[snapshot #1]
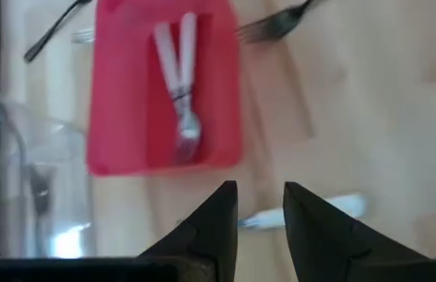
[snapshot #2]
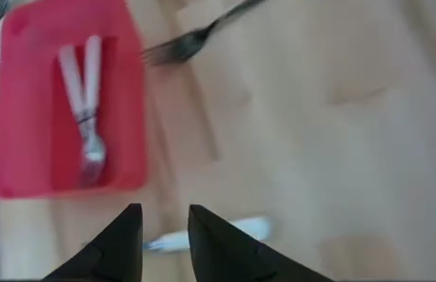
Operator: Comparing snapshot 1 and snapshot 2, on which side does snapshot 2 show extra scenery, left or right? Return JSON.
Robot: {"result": "right"}
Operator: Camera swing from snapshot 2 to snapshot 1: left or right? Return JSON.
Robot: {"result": "left"}
